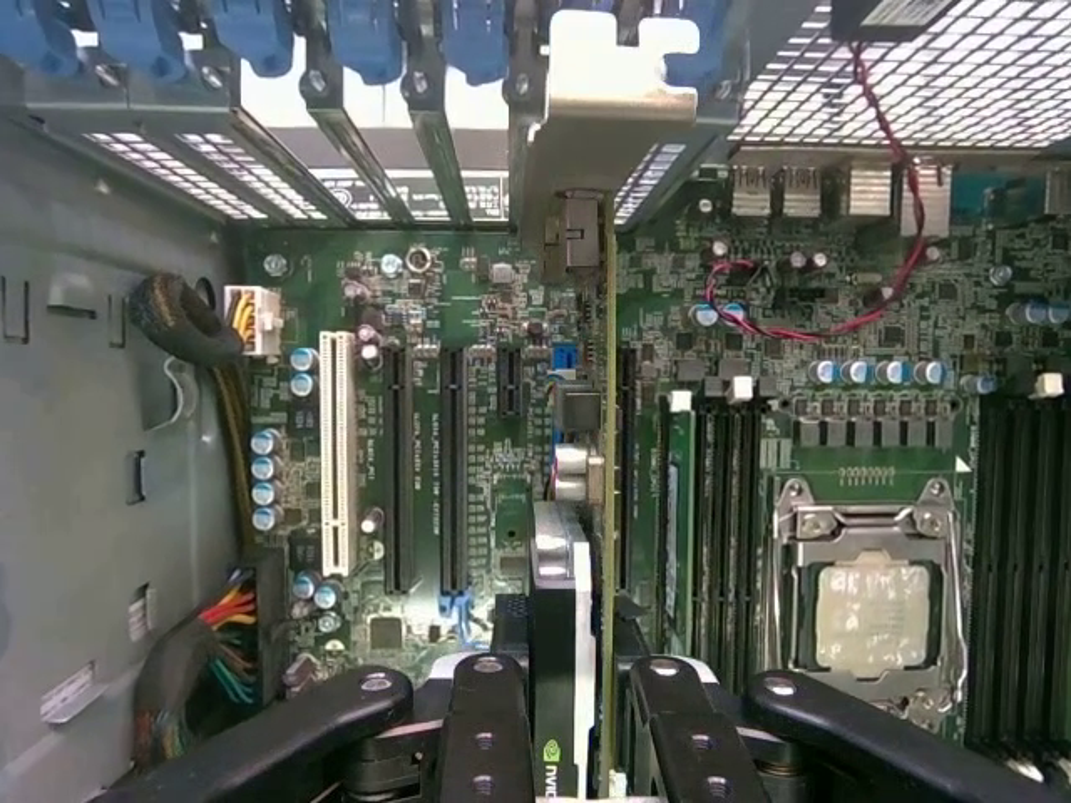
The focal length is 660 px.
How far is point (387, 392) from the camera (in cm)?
24.0
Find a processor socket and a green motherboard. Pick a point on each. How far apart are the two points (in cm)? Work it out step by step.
Processor socket: pixel (871, 609), depth ≈ 24.6 cm
Green motherboard: pixel (419, 300), depth ≈ 24.1 cm
Gap in the image plane ≈ 20.5 cm
Depth gap = 24.6 - 24.1 = 0.5 cm
Distance = sqrt(gap in the image plane^2 + depth gap^2) = sqrt(20.5^2 + 0.5^2) = 20.5 cm
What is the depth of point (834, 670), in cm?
24.9
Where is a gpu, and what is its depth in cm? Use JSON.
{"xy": [566, 567], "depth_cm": 12.8}
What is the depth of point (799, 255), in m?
0.232
